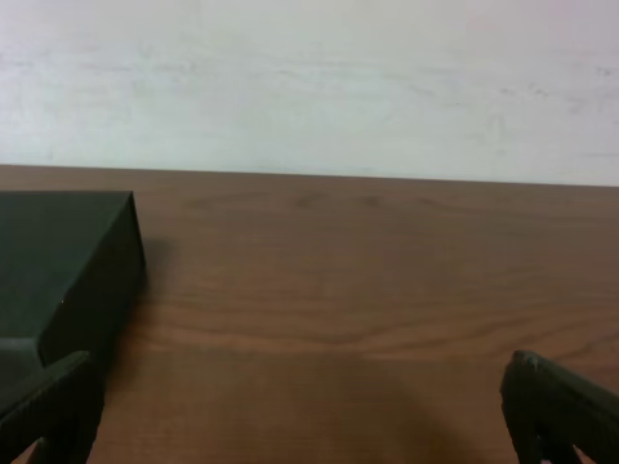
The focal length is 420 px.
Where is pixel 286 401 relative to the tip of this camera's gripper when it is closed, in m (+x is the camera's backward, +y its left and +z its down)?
(-0.188, 0.012, 0.080)

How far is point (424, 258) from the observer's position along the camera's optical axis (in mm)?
440

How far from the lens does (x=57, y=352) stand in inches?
9.16

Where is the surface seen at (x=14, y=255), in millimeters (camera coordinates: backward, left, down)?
(-276, 200, 16)

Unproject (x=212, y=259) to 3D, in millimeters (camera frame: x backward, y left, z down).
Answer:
(-421, 98, 28)

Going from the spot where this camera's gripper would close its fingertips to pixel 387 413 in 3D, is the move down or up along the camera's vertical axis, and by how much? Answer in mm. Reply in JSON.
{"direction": "down", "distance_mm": 86}

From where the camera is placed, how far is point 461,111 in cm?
57.8

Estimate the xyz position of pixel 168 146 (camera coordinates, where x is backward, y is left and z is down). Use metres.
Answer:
(-0.600, 0.205, -0.125)

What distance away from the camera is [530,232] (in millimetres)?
497

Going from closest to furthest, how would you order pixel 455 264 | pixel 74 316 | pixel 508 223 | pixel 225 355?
pixel 74 316
pixel 225 355
pixel 455 264
pixel 508 223

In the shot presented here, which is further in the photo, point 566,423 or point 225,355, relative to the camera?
point 225,355

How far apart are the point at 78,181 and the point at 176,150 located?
14.0cm

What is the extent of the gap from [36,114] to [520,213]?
26.51 inches

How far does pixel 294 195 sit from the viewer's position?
555 mm

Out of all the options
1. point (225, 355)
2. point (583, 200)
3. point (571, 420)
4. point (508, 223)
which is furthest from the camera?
point (583, 200)

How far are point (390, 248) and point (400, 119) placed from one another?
220 millimetres

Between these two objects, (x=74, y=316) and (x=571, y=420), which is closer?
(x=571, y=420)

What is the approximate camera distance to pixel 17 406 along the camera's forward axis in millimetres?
69

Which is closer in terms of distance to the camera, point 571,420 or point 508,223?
point 571,420

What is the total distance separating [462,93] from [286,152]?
0.252 metres

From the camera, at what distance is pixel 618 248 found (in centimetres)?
47.4

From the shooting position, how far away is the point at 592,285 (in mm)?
411

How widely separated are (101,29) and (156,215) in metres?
0.260

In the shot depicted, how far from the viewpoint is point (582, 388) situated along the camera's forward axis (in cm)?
7.4

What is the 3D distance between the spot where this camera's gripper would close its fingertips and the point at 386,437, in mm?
200

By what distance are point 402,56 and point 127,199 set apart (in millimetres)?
393

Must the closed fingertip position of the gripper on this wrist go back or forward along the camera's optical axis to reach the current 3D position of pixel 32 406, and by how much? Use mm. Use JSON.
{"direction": "back", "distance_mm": 22}
